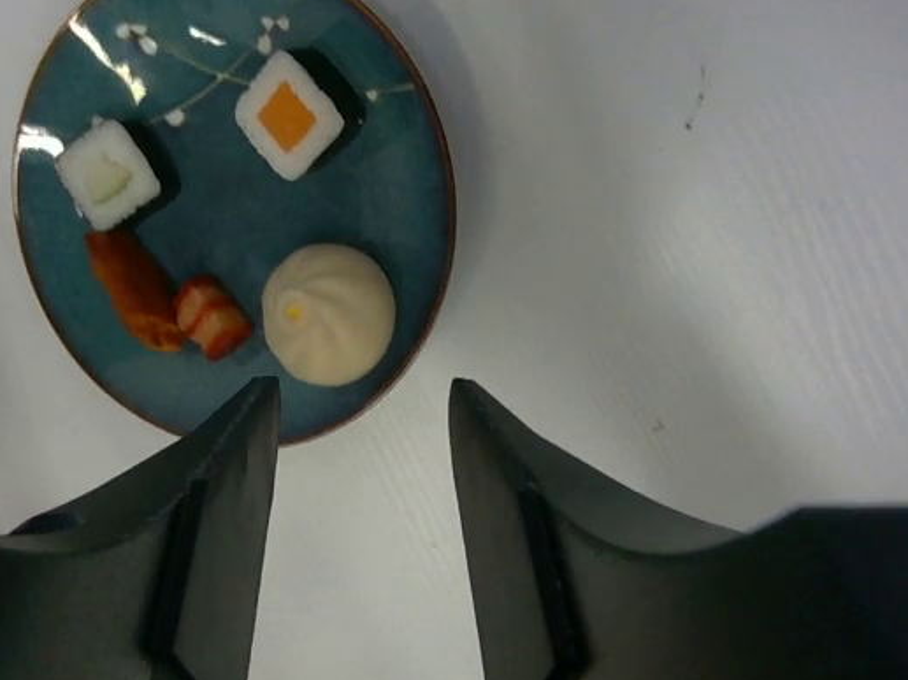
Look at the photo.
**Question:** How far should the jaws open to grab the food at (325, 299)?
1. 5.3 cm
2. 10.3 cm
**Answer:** 1. 5.3 cm

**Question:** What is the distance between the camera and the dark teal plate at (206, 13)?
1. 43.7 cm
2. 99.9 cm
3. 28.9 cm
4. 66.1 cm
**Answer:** 3. 28.9 cm

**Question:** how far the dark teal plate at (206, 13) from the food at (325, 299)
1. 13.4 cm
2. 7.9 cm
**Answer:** 1. 13.4 cm

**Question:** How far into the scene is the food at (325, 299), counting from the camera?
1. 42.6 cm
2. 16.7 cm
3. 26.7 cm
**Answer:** 3. 26.7 cm

